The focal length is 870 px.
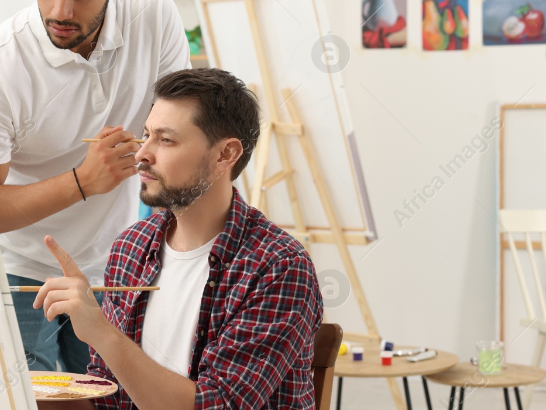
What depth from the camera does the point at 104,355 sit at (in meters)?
1.21

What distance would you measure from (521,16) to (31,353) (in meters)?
3.09

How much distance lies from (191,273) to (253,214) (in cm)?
15

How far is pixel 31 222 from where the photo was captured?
1.77 meters

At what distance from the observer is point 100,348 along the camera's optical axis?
1208 mm

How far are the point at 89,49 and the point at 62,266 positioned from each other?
77 cm

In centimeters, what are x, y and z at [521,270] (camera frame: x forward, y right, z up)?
(407, 113, -30)

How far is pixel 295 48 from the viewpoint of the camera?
9.48 ft

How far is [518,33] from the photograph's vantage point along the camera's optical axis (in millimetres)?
4169

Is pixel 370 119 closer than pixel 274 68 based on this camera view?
No

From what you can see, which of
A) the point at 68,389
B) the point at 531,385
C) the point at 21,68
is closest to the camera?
the point at 68,389

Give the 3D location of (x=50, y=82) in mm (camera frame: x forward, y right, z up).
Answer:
(1845, -480, 264)

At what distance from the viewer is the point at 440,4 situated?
13.8 ft

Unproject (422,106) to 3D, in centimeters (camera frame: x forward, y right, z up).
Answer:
(425, 72, 48)

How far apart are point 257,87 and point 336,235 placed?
582 mm

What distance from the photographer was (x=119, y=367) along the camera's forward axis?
1221mm

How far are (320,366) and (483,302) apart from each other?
2.86m

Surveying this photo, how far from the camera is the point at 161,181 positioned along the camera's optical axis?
144 centimetres

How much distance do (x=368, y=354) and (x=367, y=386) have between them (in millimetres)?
1515

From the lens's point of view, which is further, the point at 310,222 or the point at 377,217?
the point at 377,217

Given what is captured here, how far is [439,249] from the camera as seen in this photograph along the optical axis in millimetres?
4302

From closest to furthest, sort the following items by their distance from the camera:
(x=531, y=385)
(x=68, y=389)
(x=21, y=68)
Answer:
(x=68, y=389)
(x=21, y=68)
(x=531, y=385)

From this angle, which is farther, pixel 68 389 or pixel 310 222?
pixel 310 222
